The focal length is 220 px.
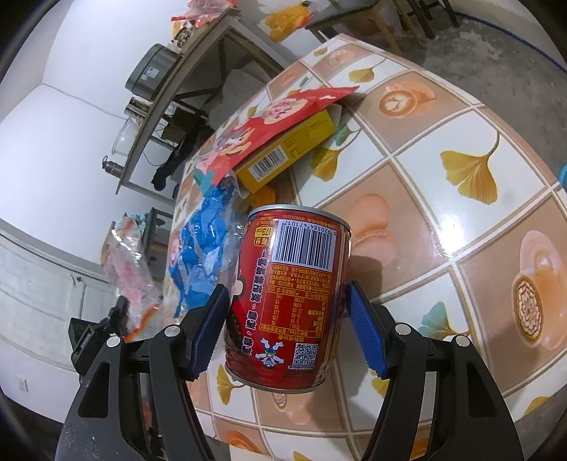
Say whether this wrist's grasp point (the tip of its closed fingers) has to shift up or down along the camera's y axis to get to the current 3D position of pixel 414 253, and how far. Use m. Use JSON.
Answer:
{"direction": "up", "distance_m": 0.023}

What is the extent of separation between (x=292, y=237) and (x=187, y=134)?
1.478 m

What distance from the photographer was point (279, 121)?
0.212 m

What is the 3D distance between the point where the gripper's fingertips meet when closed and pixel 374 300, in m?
0.064

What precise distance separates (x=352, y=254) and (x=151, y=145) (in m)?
2.064

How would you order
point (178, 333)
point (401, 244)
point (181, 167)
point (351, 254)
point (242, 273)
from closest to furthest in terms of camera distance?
1. point (178, 333)
2. point (242, 273)
3. point (401, 244)
4. point (351, 254)
5. point (181, 167)

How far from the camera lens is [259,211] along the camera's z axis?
10.4 cm

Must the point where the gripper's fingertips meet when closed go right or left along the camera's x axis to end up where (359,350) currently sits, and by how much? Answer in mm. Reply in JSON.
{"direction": "right", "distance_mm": 51}

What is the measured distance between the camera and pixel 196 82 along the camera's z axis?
1452 mm

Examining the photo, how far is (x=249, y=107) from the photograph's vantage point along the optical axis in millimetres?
455

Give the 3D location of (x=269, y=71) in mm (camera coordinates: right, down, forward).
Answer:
(-130, -1117, 1191)

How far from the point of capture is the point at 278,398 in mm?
164

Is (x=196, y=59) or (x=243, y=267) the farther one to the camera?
(x=196, y=59)

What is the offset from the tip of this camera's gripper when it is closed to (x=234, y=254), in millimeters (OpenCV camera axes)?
(-50, -17, 63)

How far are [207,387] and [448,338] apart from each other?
30.1cm

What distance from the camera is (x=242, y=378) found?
0.278ft

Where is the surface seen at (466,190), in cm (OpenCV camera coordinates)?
(12.6, -3.0, 11.3)

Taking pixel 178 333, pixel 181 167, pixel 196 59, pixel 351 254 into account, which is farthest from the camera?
pixel 181 167

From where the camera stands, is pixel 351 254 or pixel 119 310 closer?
pixel 351 254

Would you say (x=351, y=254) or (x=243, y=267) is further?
(x=351, y=254)

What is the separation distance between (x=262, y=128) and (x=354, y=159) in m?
0.107

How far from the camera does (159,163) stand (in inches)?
63.89

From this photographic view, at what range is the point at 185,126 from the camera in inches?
64.40

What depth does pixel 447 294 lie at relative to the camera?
10.7 centimetres

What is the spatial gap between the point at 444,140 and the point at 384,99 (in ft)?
0.300

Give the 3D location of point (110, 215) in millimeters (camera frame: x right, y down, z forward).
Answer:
(-1531, -156, 1402)

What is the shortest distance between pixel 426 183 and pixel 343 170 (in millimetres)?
84
